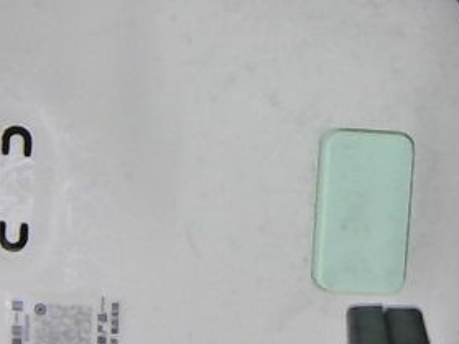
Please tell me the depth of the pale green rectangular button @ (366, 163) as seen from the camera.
Roughly 20.4 cm from the viewpoint.
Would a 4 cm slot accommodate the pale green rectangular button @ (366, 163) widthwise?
yes
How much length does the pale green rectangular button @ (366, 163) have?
Probably 4.4 cm.
